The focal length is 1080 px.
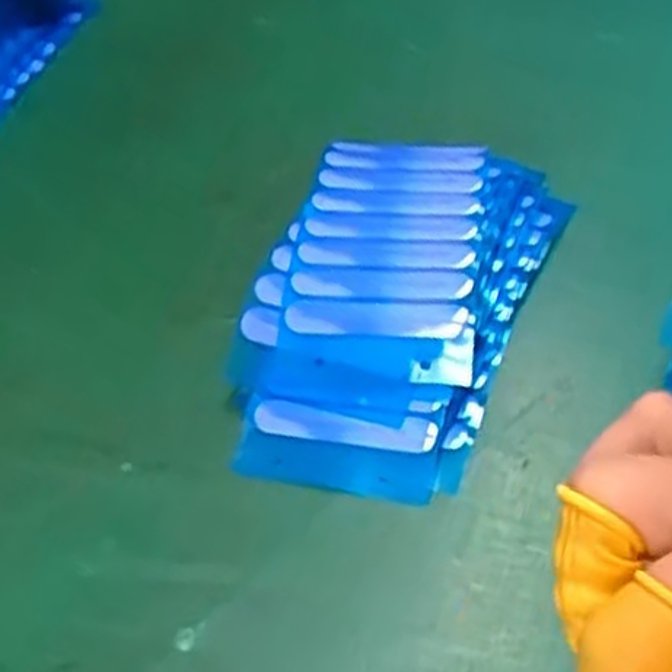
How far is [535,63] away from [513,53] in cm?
1.0

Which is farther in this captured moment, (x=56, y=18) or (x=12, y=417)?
(x=56, y=18)

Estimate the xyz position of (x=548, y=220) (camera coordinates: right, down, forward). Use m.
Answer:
(0.071, -0.038, 0.360)

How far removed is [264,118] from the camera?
1.417 feet

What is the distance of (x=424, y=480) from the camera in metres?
0.294

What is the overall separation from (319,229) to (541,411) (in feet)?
0.282

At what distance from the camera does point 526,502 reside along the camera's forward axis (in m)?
0.287

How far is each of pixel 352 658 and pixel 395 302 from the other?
100 millimetres

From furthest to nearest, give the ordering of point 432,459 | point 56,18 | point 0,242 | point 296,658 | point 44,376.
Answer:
point 56,18, point 0,242, point 44,376, point 432,459, point 296,658

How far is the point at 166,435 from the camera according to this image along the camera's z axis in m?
0.314

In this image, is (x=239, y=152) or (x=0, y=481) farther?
(x=239, y=152)

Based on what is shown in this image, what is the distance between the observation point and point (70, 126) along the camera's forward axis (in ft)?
1.438

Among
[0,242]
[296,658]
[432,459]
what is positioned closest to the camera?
[296,658]

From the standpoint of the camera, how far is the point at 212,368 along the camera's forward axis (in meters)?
0.330

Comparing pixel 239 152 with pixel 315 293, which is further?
pixel 239 152

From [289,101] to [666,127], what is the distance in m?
0.150

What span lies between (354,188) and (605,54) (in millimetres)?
172

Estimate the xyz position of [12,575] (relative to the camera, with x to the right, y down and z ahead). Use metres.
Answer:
(-0.083, 0.062, 0.285)

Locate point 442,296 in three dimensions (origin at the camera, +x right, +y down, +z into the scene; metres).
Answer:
(0.030, -0.011, 0.306)

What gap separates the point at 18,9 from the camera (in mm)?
455

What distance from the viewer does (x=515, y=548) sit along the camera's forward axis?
27.7 cm

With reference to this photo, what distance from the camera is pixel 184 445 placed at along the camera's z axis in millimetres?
310

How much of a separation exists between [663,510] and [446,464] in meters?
0.106
